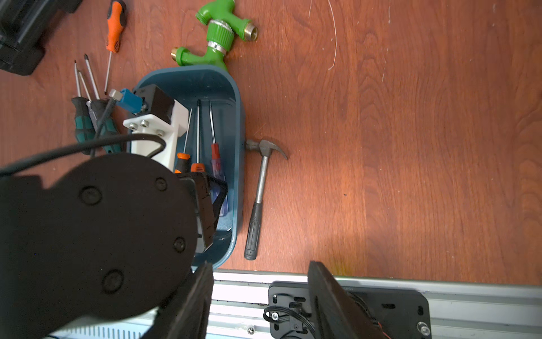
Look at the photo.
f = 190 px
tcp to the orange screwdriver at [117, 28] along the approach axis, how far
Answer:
13.2in
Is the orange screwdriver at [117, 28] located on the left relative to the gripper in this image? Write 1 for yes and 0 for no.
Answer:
1
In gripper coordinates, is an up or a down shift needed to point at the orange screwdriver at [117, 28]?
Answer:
up
